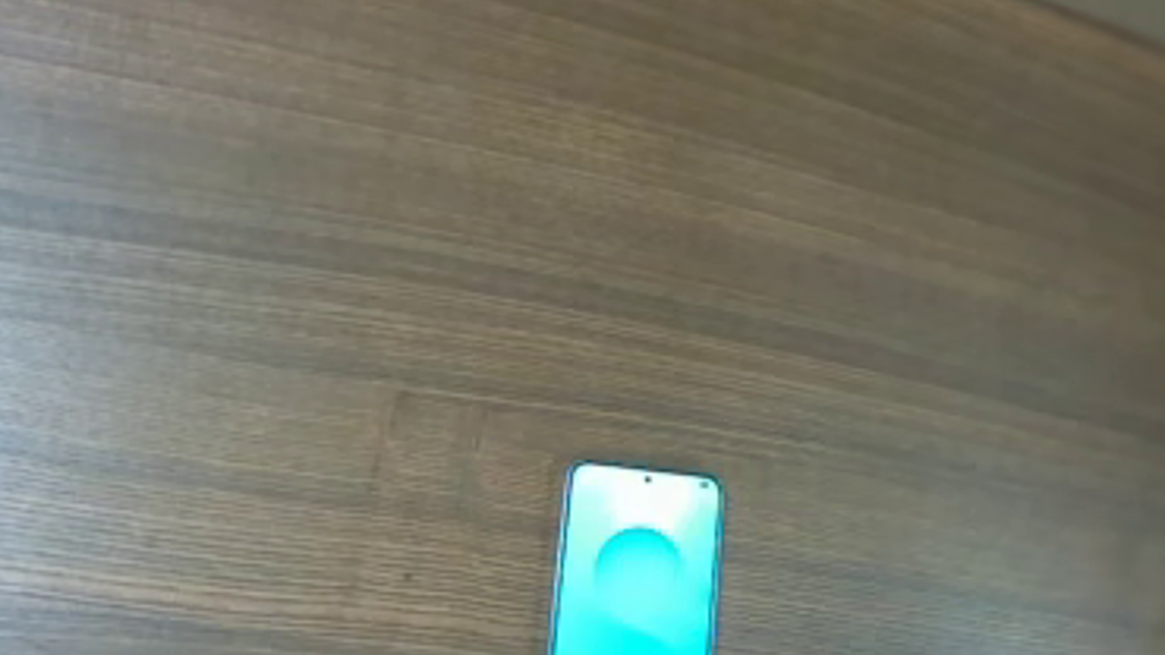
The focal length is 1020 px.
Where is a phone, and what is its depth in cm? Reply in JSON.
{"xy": [643, 514], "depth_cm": 44.2}
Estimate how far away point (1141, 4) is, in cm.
57.1
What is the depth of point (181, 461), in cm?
39.5
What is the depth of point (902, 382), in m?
0.504
